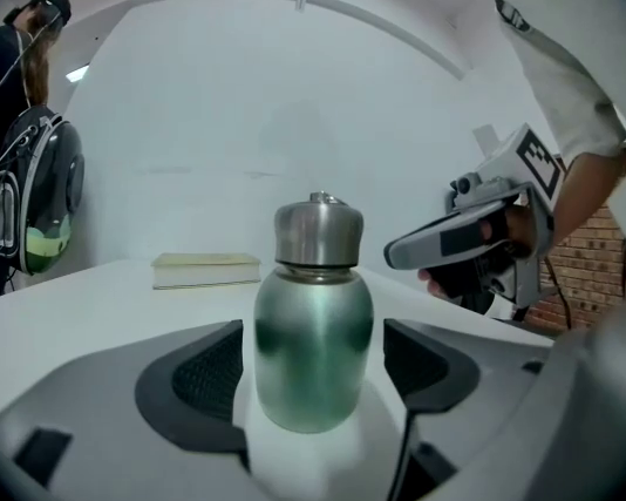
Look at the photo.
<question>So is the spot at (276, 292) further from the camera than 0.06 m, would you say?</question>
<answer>yes</answer>
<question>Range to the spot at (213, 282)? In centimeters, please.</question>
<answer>approx. 34.1 cm</answer>
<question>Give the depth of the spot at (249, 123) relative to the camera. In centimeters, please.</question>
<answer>approx. 48.6 cm</answer>
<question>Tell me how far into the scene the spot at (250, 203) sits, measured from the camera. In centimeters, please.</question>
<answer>approx. 52.4 cm</answer>
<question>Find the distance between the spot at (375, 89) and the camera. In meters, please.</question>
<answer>approx. 0.580 m</answer>
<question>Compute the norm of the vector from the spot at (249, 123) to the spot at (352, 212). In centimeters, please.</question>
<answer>approx. 60.9 cm</answer>
